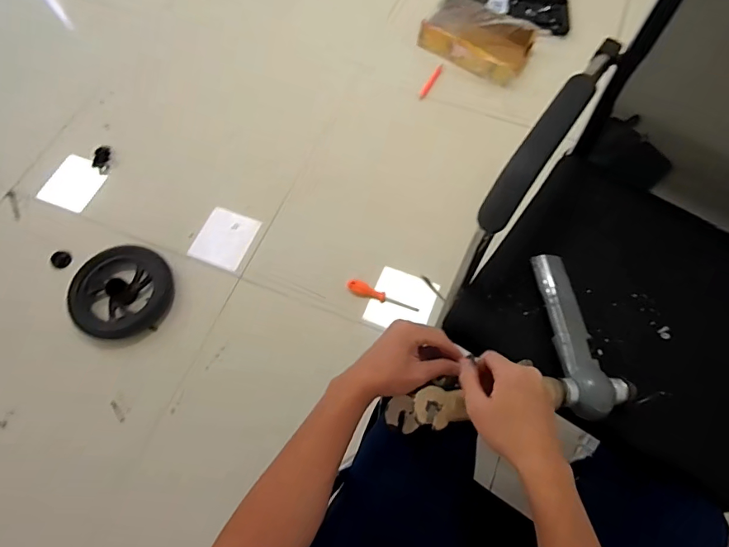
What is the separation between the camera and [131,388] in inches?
46.58

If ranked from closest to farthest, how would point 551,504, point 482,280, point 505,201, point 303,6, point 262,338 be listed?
point 551,504 < point 505,201 < point 482,280 < point 262,338 < point 303,6

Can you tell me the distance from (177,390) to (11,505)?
40.8cm

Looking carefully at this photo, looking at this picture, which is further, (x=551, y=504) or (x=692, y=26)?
(x=692, y=26)

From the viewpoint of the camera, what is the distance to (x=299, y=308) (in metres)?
1.270

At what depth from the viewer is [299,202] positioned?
135.4cm

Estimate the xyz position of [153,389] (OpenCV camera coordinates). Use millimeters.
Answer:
(-521, 288, 1182)

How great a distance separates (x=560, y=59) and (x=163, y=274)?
4.699 ft

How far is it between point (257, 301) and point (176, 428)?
1.198ft

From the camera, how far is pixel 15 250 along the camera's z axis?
4.511ft

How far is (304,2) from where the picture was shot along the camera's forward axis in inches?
63.95

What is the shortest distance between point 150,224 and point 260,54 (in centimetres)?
62.4

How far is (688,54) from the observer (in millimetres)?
1590

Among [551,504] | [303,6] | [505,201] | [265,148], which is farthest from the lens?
[303,6]

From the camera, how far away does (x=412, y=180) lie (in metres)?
1.305

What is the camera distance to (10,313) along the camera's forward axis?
4.177ft

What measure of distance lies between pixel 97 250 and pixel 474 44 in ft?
4.347

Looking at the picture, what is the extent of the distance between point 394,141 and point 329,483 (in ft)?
3.306

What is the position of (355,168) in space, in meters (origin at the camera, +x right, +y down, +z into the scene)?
(-0.022, -0.296, 1.305)

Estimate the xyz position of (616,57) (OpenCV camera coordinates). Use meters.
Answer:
(0.393, -0.336, 0.698)

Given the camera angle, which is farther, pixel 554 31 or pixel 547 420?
pixel 554 31

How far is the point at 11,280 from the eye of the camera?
1318mm

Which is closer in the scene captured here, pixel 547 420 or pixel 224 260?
pixel 547 420
